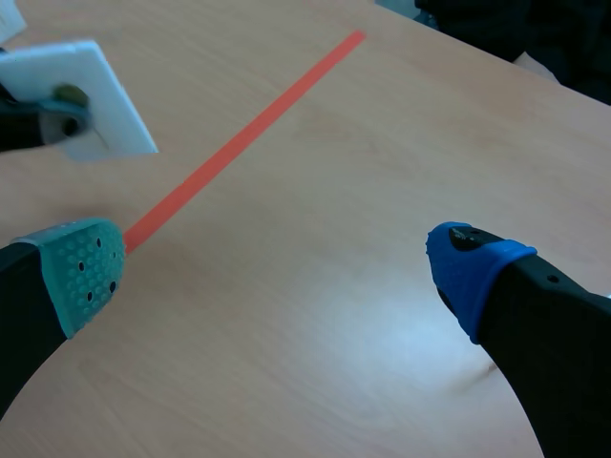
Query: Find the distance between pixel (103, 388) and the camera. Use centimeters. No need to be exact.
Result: Depth: 27 centimeters.
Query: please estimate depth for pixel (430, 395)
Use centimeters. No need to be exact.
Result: About 29 centimeters from the camera.
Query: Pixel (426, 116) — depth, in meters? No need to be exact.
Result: Estimated at 0.46 meters.
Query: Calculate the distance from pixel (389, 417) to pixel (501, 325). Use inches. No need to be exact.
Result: approx 9 inches
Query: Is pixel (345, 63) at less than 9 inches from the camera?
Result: no
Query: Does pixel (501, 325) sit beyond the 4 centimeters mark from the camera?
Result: yes
